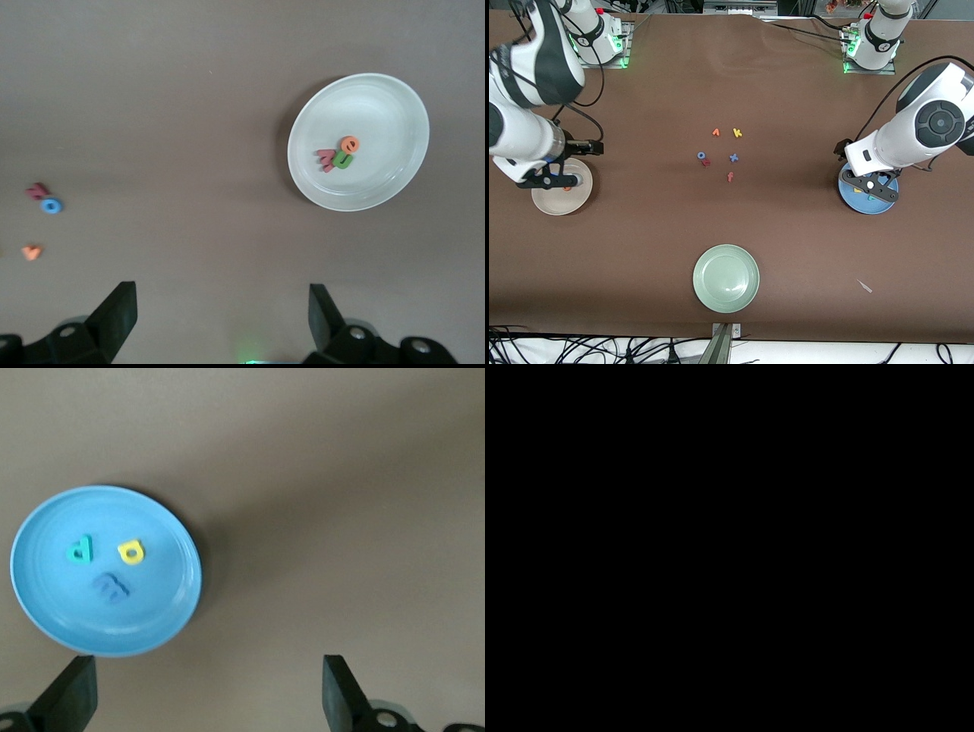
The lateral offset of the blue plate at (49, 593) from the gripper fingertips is 193 mm left.
